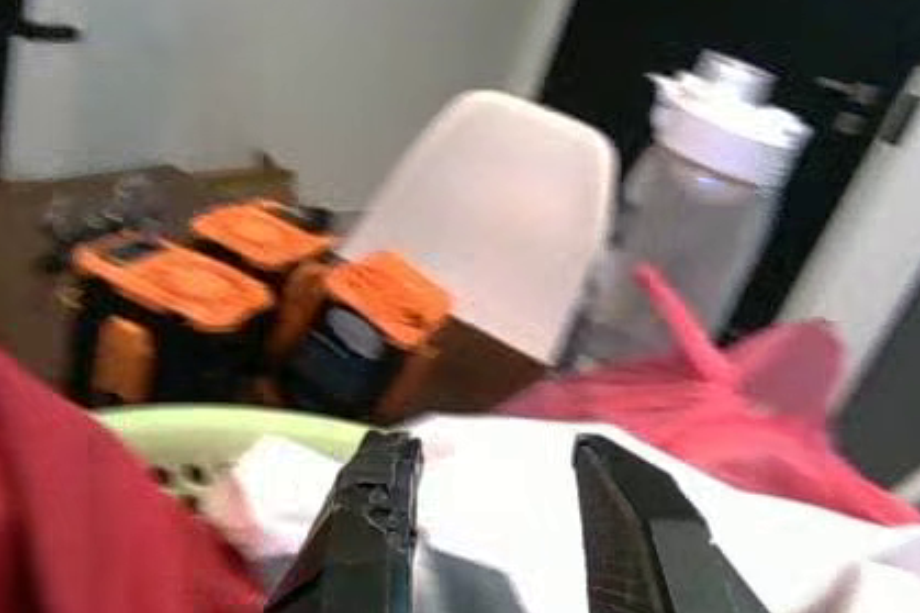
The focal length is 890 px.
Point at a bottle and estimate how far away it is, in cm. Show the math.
Pixel: (699, 203)
Edges: (620, 201), (763, 245)
Span in the image = √((763 - 620)² + (245 - 201)²) = 150 px
Physical span ≈ 7.4 cm
Distance = focal length · physical span / span in the image = 890 · 7.4 / 150 = 43.9 cm
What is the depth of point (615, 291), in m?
0.463
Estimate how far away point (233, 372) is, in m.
0.388
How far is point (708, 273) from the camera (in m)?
0.429
